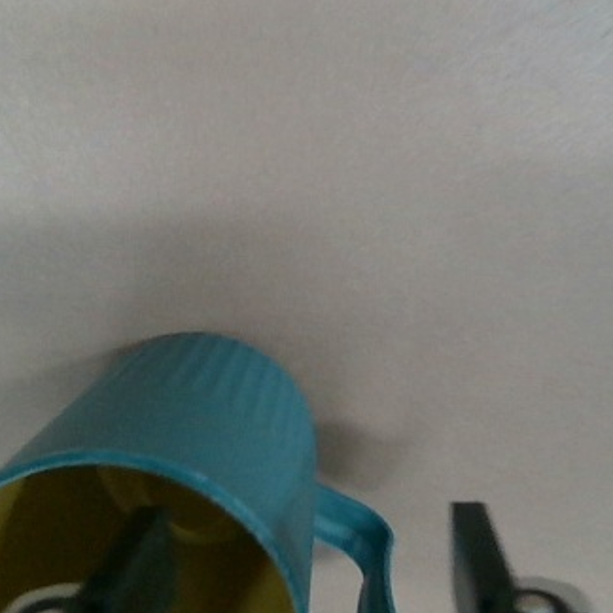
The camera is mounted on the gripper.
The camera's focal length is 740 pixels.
Say how far the tool tip is from the teal cup seen at (193, 417).
Answer:
approx. 4.0 cm
